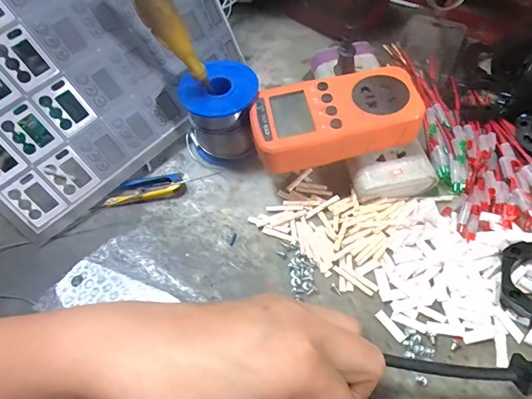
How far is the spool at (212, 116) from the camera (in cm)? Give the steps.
Endpoints: (217, 60), (217, 159)
Actual span ≈ 8.8 cm
Apparent span = 159 - 60 = 99 px
Focal length ≈ 370 px
Depth = focal length * actual span / apparent span = 370 * 8.8 / 99 = 32.9 cm
